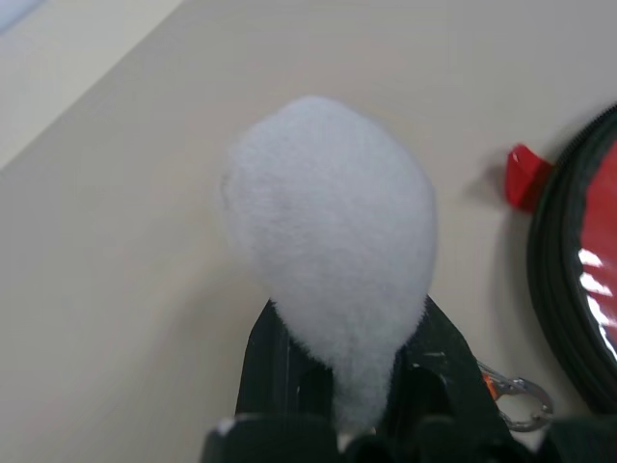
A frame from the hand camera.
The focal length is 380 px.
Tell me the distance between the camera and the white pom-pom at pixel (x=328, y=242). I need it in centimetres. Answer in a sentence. The depth is 6.4 centimeters.
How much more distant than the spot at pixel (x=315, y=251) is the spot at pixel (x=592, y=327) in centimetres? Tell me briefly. Close to 6.6 centimeters.
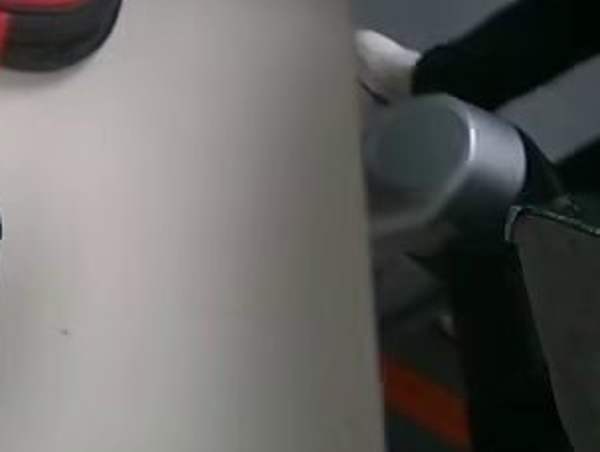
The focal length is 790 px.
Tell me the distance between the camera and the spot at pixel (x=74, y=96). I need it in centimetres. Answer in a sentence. The depth is 24.0 centimeters.
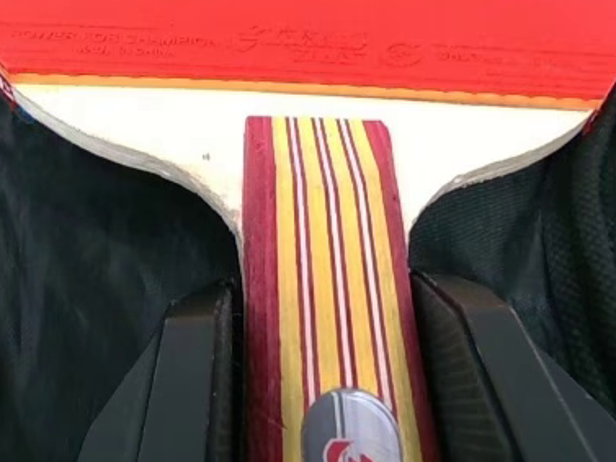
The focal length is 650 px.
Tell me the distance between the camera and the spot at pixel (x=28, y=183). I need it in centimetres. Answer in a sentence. The depth is 12.5 centimeters.
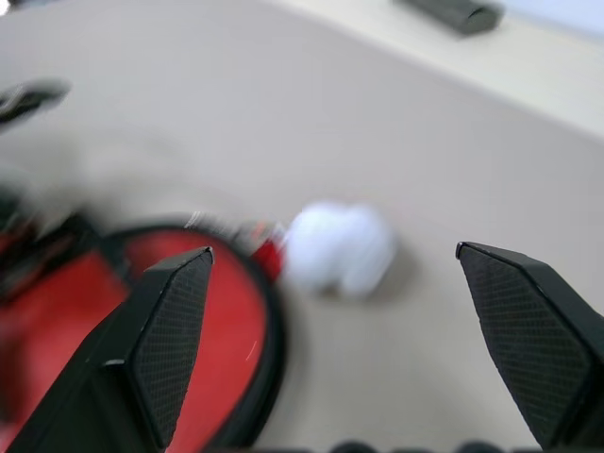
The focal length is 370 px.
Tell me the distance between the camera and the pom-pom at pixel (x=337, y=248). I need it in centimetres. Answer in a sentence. The depth is 22.0 centimeters.
